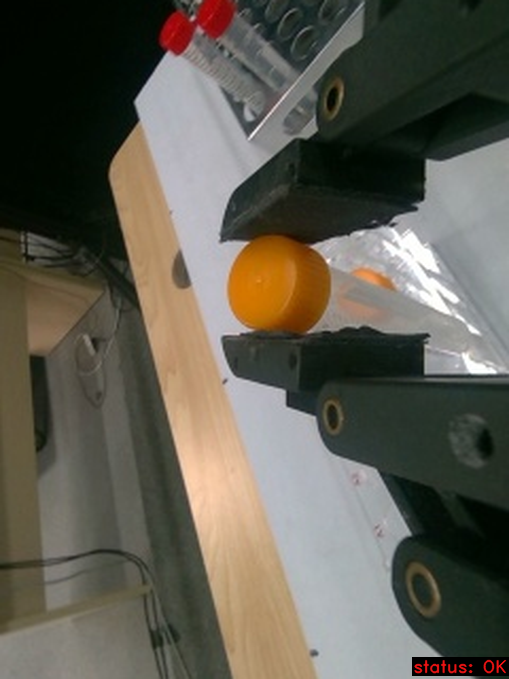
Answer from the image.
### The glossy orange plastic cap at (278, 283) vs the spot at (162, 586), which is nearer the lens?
the glossy orange plastic cap at (278, 283)

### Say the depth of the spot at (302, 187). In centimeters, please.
approx. 7.8 cm

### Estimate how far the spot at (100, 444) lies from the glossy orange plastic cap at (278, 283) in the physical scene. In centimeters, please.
approx. 190.7 cm

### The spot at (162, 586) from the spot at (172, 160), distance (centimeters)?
approx. 139.7 cm

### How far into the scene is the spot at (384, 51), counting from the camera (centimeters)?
approx. 6.1 cm

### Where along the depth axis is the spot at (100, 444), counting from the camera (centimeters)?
approx. 184.9 cm

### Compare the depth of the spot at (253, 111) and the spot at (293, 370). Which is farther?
the spot at (253, 111)

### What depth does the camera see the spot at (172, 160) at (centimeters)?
approx. 48.9 cm

